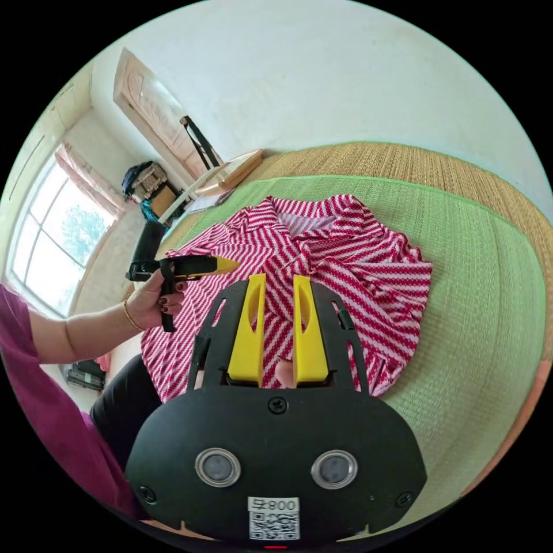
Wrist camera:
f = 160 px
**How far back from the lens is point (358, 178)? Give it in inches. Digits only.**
14

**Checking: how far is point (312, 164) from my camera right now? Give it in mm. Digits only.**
483

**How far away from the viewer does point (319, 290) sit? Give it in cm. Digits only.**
10

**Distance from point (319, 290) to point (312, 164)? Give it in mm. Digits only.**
575

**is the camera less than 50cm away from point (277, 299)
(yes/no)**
Yes.

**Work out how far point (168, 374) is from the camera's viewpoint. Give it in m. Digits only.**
0.29

